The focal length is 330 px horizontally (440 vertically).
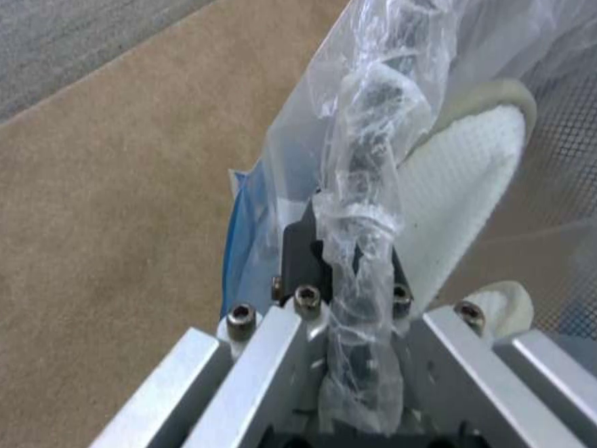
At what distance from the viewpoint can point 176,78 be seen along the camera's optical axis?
64.1 cm

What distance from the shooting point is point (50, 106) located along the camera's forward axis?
21.05 inches

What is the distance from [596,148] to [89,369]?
495 millimetres

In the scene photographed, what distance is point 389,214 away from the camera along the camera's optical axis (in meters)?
0.102

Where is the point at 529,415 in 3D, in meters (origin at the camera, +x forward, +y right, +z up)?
(0.062, 0.044, -0.027)

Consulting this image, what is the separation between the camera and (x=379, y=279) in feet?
0.319

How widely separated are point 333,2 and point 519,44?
3.012ft

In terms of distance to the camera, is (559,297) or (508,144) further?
(559,297)

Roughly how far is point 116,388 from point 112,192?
0.731 feet

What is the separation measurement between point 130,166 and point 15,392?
270 millimetres

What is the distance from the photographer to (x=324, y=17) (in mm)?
903

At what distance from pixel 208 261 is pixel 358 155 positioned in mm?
426

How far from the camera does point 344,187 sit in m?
0.103

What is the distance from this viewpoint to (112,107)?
569 mm

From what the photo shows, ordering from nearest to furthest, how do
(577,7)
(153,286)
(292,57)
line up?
(577,7) → (153,286) → (292,57)

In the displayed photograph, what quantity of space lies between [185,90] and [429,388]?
2.113ft

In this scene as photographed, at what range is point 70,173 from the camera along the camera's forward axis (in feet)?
1.622

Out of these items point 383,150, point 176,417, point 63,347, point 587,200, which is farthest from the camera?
point 63,347

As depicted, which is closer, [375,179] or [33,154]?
[375,179]

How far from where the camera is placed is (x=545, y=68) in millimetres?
166

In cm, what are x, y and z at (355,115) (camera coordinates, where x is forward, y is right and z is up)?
(10.4, 1.8, 2.6)

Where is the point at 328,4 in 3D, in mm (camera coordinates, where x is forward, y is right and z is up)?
(942, 87, 476)

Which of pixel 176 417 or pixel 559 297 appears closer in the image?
pixel 176 417
